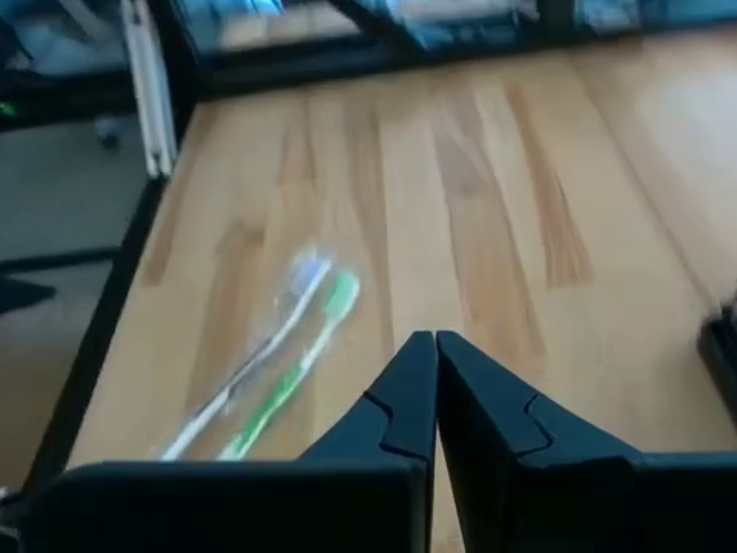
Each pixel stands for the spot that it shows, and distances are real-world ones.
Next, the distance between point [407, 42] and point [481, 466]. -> 466 mm
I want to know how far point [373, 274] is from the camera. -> 333 mm
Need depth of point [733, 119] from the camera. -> 372 mm
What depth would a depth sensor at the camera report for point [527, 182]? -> 366 mm
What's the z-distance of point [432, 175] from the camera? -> 387 mm
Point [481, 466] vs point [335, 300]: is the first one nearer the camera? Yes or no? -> Yes
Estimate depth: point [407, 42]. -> 466 mm
